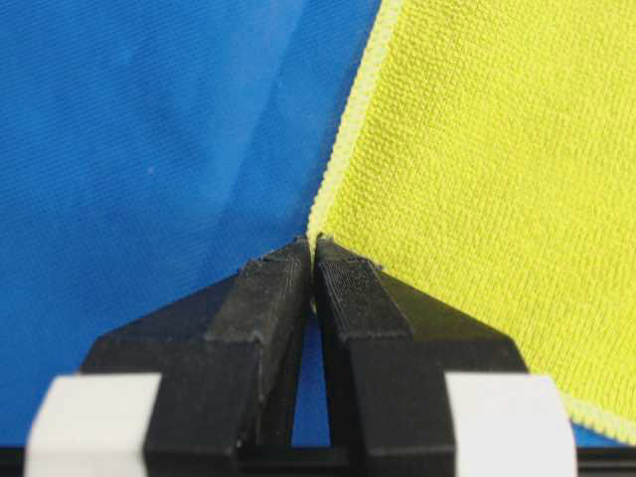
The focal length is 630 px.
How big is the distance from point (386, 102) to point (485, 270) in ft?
0.158

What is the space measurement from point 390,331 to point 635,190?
0.092 meters

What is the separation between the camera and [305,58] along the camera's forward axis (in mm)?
159

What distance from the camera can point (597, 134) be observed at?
5.92 inches

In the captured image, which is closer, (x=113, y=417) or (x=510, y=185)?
(x=113, y=417)

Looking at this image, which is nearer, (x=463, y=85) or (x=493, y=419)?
(x=493, y=419)

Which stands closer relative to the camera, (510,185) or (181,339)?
(181,339)

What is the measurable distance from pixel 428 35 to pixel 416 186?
38 millimetres

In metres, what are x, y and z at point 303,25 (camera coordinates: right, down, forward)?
(-0.001, -0.053, 0.159)

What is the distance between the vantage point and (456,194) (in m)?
0.155

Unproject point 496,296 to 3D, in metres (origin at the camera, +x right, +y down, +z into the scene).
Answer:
(0.046, 0.015, 0.153)

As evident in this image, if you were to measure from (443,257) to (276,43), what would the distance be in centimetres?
6.8

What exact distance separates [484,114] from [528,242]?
3.3cm

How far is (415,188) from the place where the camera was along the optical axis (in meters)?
0.156

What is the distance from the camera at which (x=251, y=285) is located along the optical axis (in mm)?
109

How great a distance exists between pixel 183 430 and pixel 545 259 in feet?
0.366

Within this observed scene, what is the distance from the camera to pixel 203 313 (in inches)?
3.80

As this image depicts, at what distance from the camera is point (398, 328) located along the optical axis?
0.301 ft

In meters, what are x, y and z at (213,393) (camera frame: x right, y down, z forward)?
(-0.011, 0.018, 0.072)

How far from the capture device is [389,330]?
90mm

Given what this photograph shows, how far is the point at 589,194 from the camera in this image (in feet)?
0.494
